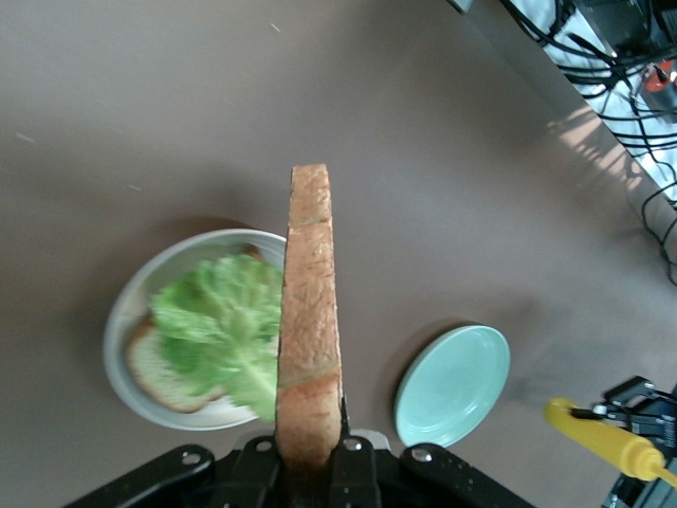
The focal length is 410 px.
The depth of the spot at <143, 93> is 29.2 cm.
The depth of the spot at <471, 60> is 41.9 cm.
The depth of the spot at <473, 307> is 55.9 cm.
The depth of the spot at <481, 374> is 61.3 cm.
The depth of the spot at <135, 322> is 33.1 cm.
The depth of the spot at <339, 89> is 36.2 cm.
